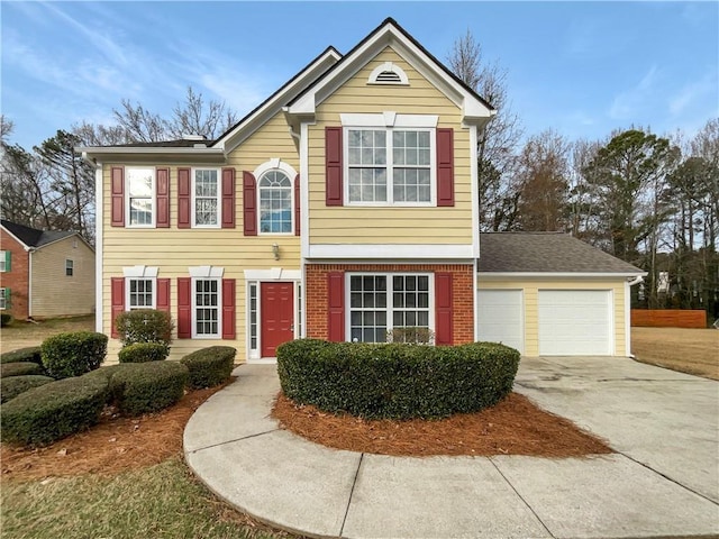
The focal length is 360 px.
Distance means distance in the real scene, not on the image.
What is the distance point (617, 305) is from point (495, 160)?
1136 centimetres

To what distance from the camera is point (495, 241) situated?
1292 cm

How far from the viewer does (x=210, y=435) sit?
4664 mm

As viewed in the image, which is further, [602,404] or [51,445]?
[602,404]

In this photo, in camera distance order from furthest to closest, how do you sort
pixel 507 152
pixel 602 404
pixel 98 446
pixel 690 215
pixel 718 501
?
pixel 690 215 > pixel 507 152 > pixel 602 404 > pixel 98 446 > pixel 718 501

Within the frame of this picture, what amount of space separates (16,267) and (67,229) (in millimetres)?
11026

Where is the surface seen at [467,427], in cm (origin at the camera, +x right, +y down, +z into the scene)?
(151, 219, 495)

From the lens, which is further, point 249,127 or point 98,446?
point 249,127

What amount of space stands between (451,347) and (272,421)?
2.88m

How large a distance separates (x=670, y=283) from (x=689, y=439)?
2880 cm

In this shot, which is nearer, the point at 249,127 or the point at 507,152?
the point at 249,127

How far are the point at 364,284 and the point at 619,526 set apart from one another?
17.4 feet

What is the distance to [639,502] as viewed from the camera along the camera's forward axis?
332cm

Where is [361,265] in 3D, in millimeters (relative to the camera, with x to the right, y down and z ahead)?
(35, -82, 7422)

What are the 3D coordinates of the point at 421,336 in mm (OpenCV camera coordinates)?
(1262, 1353, 7203)

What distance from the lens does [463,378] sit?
17.0 ft

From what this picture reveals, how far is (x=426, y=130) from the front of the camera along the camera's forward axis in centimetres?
743

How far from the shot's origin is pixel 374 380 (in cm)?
510

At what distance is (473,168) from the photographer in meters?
7.42

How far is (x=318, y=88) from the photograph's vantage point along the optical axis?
7.16 meters

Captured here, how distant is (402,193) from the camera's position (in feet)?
24.3

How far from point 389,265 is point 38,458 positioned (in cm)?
596

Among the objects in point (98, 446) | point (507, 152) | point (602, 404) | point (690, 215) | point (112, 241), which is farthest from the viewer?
point (690, 215)
